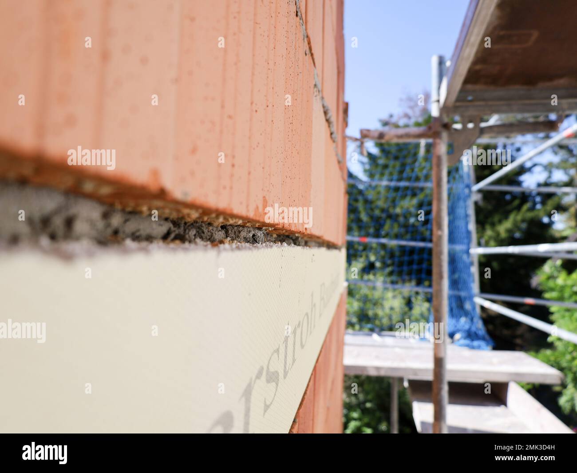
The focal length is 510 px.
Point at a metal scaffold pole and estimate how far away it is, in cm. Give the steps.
Pixel: (440, 254)
Edges: (436, 58), (440, 433)
Apparent size = sqrt((440 - 436)^2 + (433 - 58)^2) = 375 px
Physical size ≈ 147.3 cm
Distance from the camera = focal length * physical size / apparent size = 510 * 147.3 / 375 = 200.3 cm
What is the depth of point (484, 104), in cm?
195.1
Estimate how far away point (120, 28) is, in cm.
81.5
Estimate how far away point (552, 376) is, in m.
2.390
